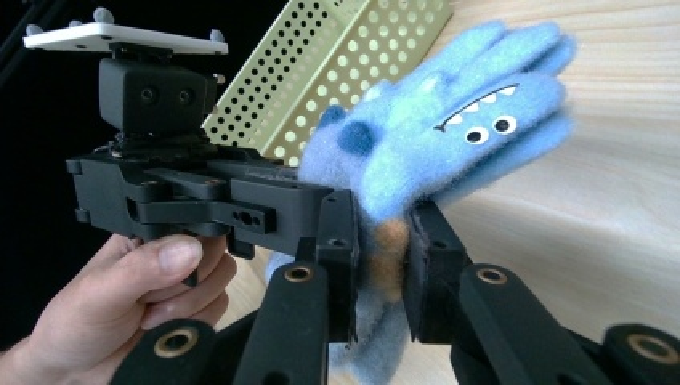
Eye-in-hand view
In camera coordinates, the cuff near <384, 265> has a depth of 0.091 m.
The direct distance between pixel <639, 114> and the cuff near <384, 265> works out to 0.179 m.
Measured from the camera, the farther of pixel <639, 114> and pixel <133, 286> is pixel <639, 114>.
